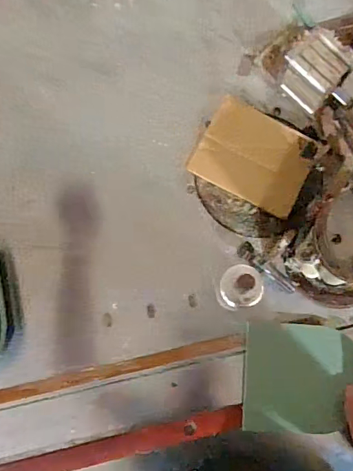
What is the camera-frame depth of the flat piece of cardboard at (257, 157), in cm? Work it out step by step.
Edges: (202, 132), (304, 183)
Physical span across the line of sight ~ 17.1 cm
Span in the image = sqrt((304 - 202)**2 + (183 - 132)**2) = 114 px
Focal length ~ 430 px
Depth = focal length * physical span / span in the image = 430 * 17.1 / 114 = 64.5 cm
